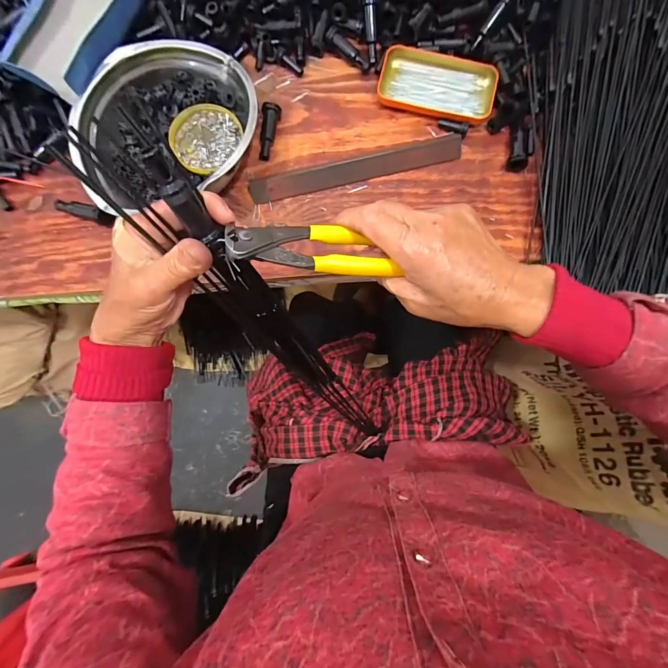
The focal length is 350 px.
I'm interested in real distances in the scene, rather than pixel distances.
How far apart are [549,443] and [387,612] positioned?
2.397ft

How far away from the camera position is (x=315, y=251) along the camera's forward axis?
0.430m

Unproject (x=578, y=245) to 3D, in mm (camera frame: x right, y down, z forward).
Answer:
(295, -107, 415)

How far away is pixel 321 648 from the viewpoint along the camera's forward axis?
0.175 meters

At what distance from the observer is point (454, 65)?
450 millimetres

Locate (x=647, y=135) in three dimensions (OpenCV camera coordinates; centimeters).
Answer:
(36.5, -23.1, 39.8)

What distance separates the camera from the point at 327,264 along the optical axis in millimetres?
246

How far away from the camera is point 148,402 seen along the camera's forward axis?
1.005 ft

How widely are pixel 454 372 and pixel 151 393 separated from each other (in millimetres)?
432

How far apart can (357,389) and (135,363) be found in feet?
1.176

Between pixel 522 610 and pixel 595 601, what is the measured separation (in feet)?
0.117

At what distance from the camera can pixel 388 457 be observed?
1.420 feet

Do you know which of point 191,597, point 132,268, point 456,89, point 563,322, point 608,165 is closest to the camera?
point 563,322

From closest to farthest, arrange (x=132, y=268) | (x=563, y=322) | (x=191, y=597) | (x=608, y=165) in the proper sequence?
(x=563, y=322)
(x=132, y=268)
(x=191, y=597)
(x=608, y=165)

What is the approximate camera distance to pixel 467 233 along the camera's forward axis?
0.244m

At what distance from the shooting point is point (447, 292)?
9.35 inches

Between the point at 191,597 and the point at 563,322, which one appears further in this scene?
the point at 191,597

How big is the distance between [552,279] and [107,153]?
48.8 cm

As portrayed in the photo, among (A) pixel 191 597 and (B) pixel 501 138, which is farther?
(B) pixel 501 138

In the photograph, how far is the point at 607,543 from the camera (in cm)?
22.3

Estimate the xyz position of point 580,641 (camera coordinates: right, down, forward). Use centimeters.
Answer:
(11.4, 14.2, 15.9)

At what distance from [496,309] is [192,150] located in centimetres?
39.3

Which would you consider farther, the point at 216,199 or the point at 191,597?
the point at 191,597
